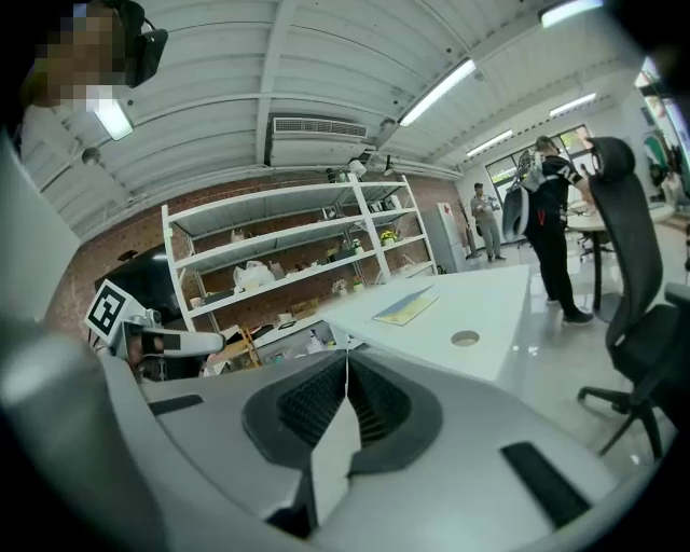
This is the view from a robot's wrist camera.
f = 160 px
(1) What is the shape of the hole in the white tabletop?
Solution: The hole is round.
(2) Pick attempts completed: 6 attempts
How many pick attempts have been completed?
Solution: 6 attempts
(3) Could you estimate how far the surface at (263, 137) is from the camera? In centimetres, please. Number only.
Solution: 147
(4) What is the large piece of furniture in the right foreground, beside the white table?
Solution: It is a black office chair with a headrest.
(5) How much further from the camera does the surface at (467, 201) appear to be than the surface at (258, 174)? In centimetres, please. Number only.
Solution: 243
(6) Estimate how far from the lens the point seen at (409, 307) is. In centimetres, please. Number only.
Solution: 56
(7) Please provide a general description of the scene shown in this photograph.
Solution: The photograph shows a bright indoor workspace seen through a wide-angle lens, with part of a grey gripper in the foreground. A white table stands ahead, with shelving against a brick wall behind it. People and office furniture are visible towards the right.
